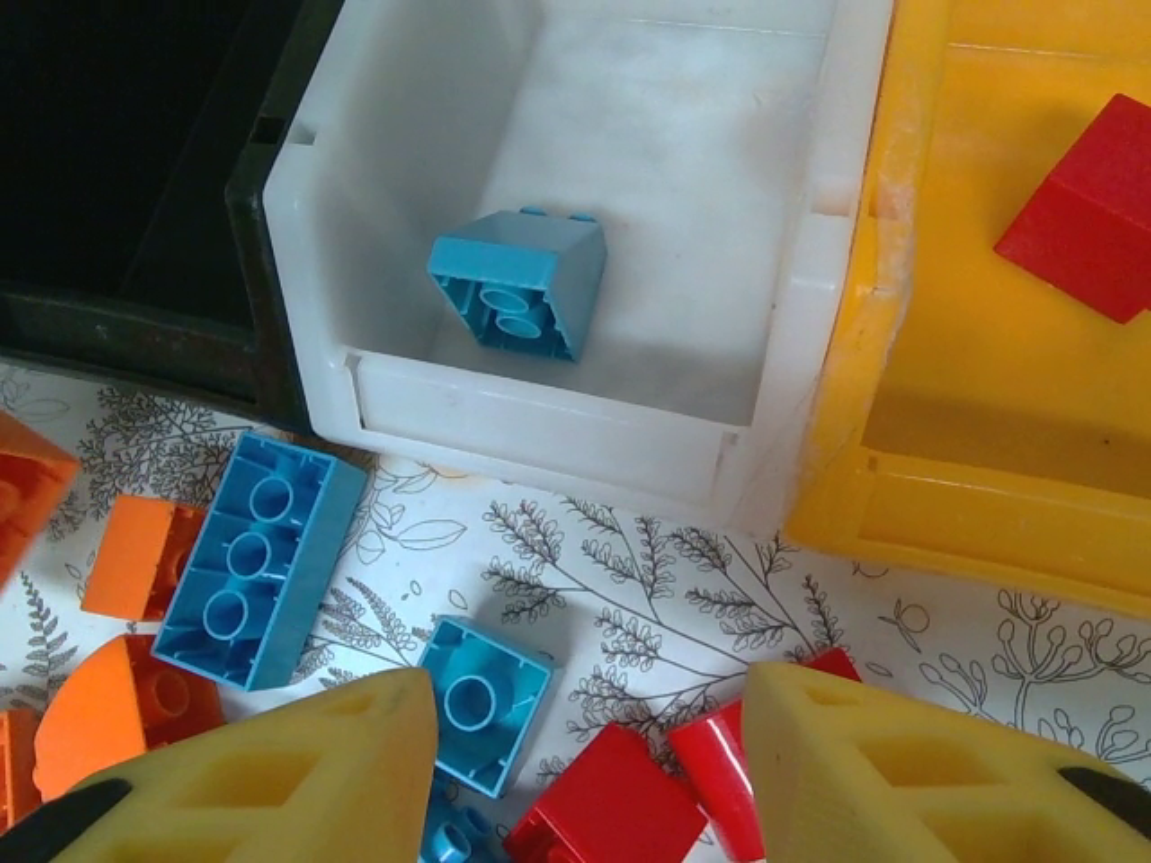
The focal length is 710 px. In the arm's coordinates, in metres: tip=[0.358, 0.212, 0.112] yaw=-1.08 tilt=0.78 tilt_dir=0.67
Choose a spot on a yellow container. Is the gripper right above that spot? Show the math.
Yellow container: pixel (981, 430)
Spot straight below the gripper: (650, 683)
Error right in the picture ≈ 0.090 m
Error up in the picture ≈ 0.061 m
Picture right, in the arm's axes = (cos(yaw), sin(yaw)) = (cos(-1.08), sin(-1.08)) = (0.471, -0.882)
Picture up, in the arm's axes = (-sin(yaw), cos(yaw)) = (0.882, 0.471)
Move = error right × picture right + error up × picture up = 0.090 × (0.471, -0.882) + 0.061 × (0.882, 0.471) = (0.096, -0.051) m
Goal = tip + move = (0.358, 0.212) + (0.096, -0.051) = (0.454, 0.161) m
Distance to move = √(0.096² + (-0.051)²) = 0.109 m
Lined up (within 0.02 m)? 0.109 ≥ 0.02, so no
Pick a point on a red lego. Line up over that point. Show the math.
Red lego: pixel (1081, 234)
Spot straight below the gripper: (650, 683)
Error right in the picture ≈ 0.114 m
Error up in the picture ≈ 0.102 m
Picture right, in the arm's axes = (cos(yaw), sin(yaw)) = (cos(-1.08), sin(-1.08)) = (0.471, -0.882)
Picture up, in the arm's axes = (-sin(yaw), cos(yaw)) = (0.882, 0.471)
Move = error right × picture right + error up × picture up = 0.114 × (0.471, -0.882) + 0.102 × (0.882, 0.471) = (0.144, -0.053) m
Goal = tip + move = (0.358, 0.212) + (0.144, -0.053) = (0.502, 0.159) m
Distance to move = √(0.144² + (-0.053)²) = 0.153 m
Lined up to begin with (within 0.02 m)? 0.153 ≥ 0.02, so no
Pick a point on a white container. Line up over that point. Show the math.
White container: pixel (702, 124)
Spot straight below the gripper: (650, 683)
Error right in the picture ≈ 0.026 m
Error up in the picture ≈ 0.169 m
Picture right, in the arm's axes = (cos(yaw), sin(yaw)) = (cos(-1.08), sin(-1.08)) = (0.471, -0.882)
Picture up, in the arm's axes = (-sin(yaw), cos(yaw)) = (0.882, 0.471)
Move = error right × picture right + error up × picture up = 0.026 × (0.471, -0.882) + 0.169 × (0.882, 0.471) = (0.161, 0.057) m
Goal = tip + move = (0.358, 0.212) + (0.161, 0.057) = (0.519, 0.269) m
Distance to move = √(0.161² + 0.057²) = 0.171 m
Lined up to begin with (within 0.02 m)? 0.171 ≥ 0.02, so no
